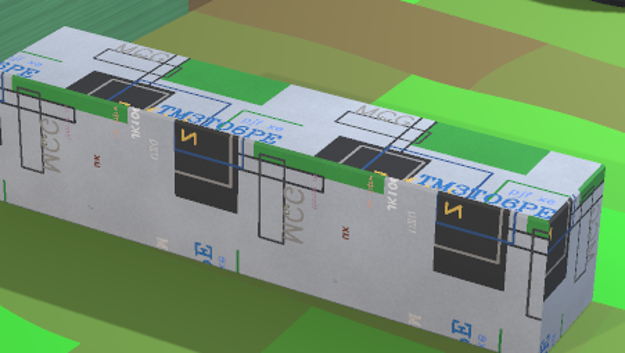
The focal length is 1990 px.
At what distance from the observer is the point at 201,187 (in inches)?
22.22

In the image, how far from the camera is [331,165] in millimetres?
538

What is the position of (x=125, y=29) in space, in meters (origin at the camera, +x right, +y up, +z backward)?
(-0.121, 0.095, -1.284)

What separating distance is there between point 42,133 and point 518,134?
16.3 cm

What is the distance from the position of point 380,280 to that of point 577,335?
5.6 cm

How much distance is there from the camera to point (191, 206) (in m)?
0.569

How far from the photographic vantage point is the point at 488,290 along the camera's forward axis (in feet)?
1.735

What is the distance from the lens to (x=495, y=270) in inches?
20.68

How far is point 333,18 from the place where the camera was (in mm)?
738

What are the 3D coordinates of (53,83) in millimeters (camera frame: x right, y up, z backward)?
(-75, 27, -579)

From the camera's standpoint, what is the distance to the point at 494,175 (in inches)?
20.99

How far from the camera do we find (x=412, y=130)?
21.89 inches

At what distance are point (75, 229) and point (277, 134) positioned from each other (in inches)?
3.09

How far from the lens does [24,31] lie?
119.9 cm

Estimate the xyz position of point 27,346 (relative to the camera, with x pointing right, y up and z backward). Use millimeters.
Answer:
(-77, -46, -535)
